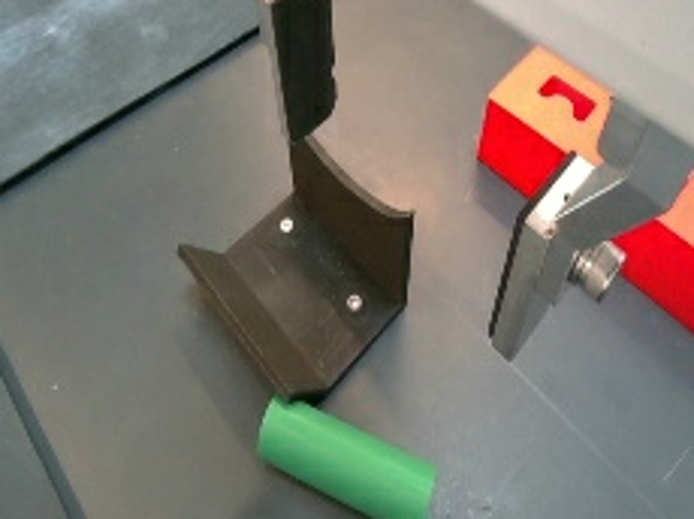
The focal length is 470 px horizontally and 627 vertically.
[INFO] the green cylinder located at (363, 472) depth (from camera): 0.257 meters.
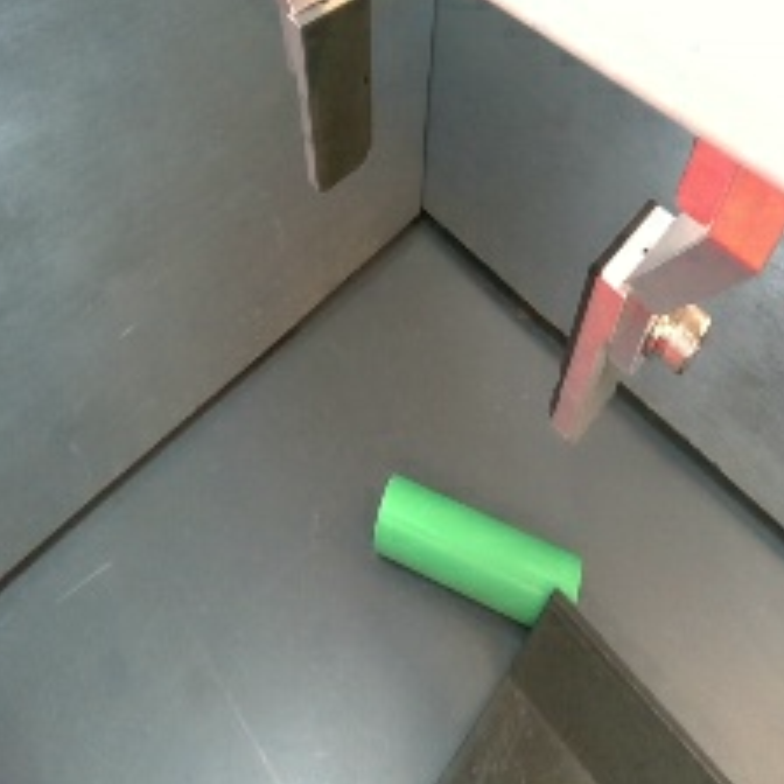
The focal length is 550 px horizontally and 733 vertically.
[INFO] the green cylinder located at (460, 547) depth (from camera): 0.266 meters.
